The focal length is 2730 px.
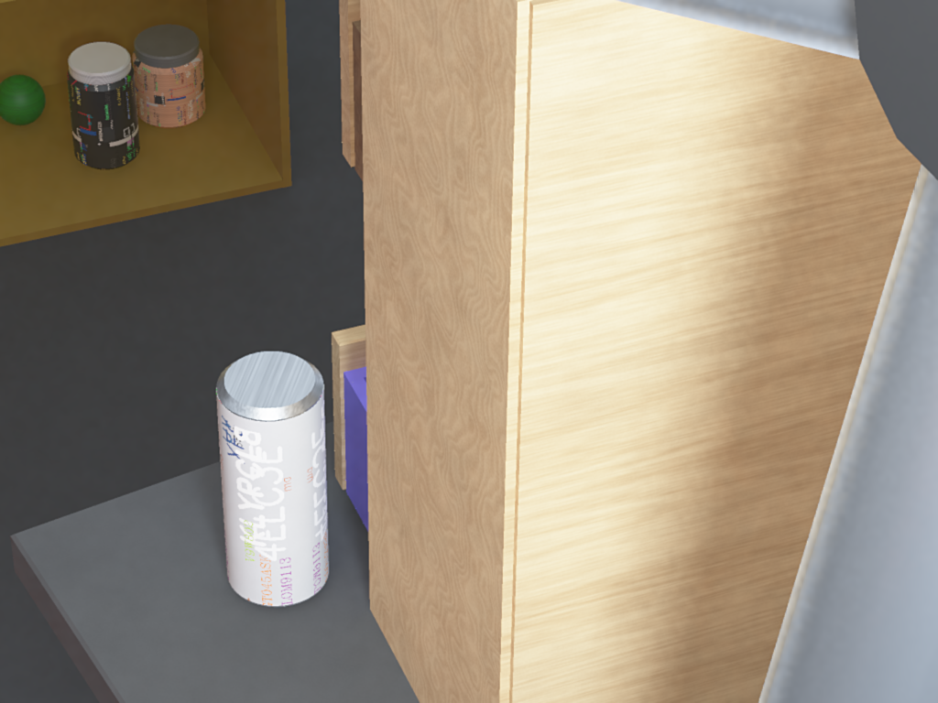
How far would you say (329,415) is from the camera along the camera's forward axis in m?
2.670

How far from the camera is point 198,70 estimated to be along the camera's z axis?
3.013 metres

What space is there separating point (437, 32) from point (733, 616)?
32.2 cm

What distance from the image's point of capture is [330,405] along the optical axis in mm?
2681

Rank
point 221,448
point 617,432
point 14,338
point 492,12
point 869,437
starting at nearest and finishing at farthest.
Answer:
point 869,437, point 492,12, point 617,432, point 221,448, point 14,338

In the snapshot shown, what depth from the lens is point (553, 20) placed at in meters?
1.007

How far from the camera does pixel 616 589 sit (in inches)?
47.52

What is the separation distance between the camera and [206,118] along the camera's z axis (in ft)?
10.032

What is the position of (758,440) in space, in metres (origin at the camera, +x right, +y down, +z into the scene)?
(0.126, 0.039, 1.185)

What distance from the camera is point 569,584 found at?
119.3 centimetres

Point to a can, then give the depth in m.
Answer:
(274, 478), 1.352 m

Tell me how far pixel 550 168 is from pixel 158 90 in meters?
2.002

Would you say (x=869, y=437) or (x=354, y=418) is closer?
(x=869, y=437)

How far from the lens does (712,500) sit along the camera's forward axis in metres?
1.196

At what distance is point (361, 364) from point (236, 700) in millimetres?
188

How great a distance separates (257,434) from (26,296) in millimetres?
1525

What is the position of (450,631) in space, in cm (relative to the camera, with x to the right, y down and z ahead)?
(-0.9, 13.1, 127.8)

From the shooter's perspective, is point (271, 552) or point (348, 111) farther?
point (271, 552)
